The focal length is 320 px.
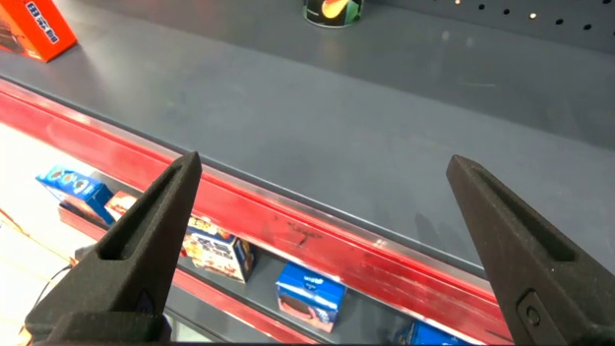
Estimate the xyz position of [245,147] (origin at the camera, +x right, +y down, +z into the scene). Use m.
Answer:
(-0.042, -0.017, 0.216)

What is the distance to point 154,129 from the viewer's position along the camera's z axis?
0.742ft

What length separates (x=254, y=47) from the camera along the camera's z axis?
285 mm

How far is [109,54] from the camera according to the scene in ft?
0.922

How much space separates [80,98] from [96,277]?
0.235m

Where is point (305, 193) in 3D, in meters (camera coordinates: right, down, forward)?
(-0.001, 0.012, 0.194)

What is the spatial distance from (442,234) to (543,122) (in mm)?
125

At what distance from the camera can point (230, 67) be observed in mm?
270

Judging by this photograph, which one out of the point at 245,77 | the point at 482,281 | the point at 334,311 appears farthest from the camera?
the point at 334,311

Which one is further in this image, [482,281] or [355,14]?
[355,14]

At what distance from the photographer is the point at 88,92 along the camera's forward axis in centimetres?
25.1

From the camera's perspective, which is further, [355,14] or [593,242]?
[355,14]

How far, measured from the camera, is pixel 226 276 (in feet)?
1.735

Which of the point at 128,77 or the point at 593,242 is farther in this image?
the point at 128,77

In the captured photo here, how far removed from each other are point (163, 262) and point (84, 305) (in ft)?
0.083

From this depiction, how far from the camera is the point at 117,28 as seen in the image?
310 millimetres

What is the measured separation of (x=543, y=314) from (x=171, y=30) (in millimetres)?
344

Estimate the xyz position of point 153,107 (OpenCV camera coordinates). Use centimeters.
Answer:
(-11.6, -4.9, 24.1)

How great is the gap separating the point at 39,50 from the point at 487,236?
357 millimetres

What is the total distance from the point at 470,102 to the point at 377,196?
11.5cm

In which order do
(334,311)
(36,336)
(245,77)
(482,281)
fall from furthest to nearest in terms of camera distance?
(334,311), (245,77), (482,281), (36,336)

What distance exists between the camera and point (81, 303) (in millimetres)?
64

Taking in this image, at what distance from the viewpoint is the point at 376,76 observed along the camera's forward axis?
262mm
